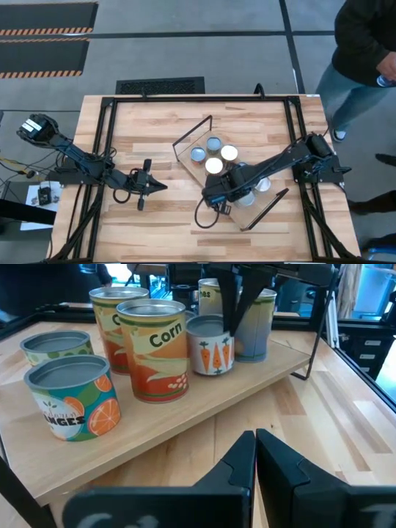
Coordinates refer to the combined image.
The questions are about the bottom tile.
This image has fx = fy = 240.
Operator: What's your best estimate of how long the corn can at 154,349 is? No need to be exact.
Robot: About 112 mm, I think.
Operator: Quick check: how far is the small carrot can at 213,345 from the corn can at 154,349? No need to be exact.
Robot: approx 83 mm
Operator: What does the corn can at 154,349 measure across? No need to be exact.
Robot: Roughly 62 mm.
